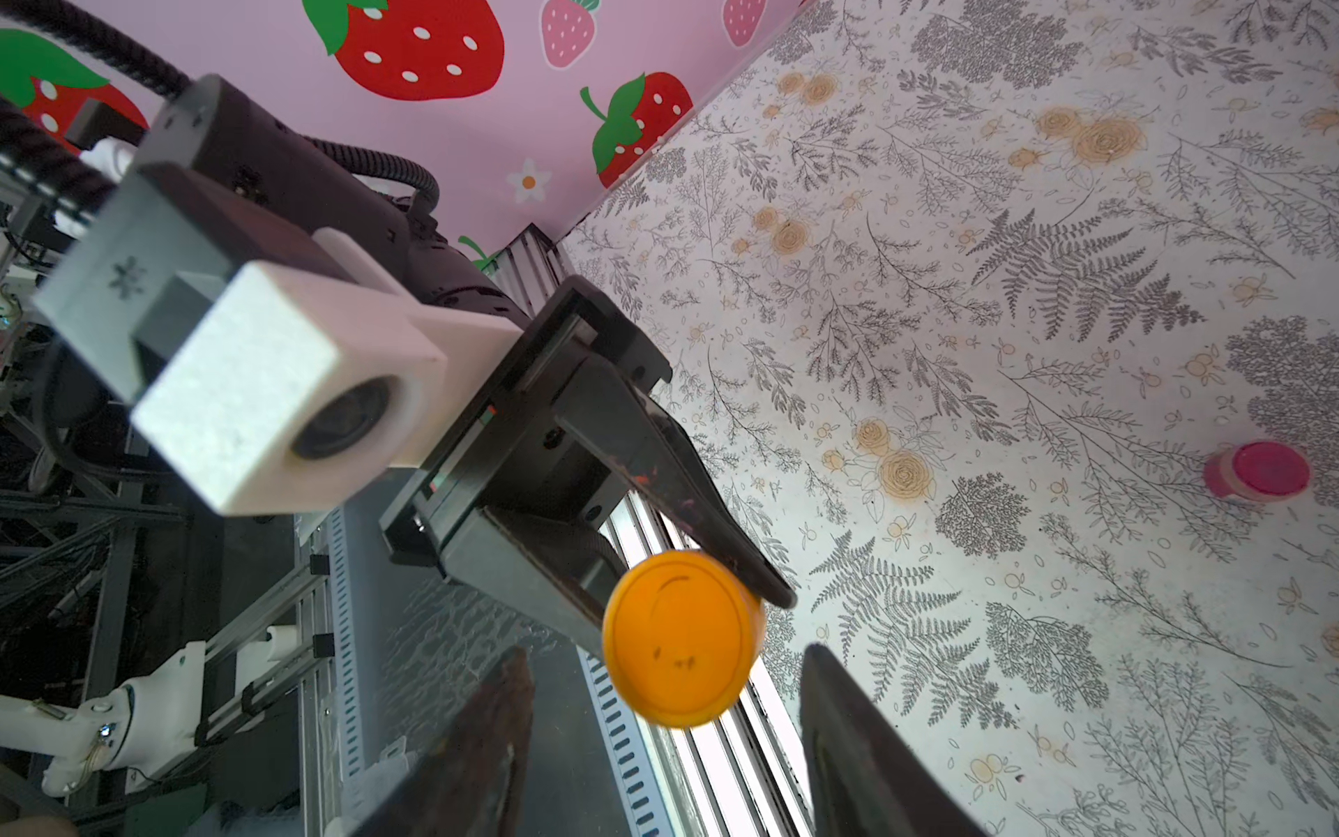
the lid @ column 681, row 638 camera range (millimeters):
100
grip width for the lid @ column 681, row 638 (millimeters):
33
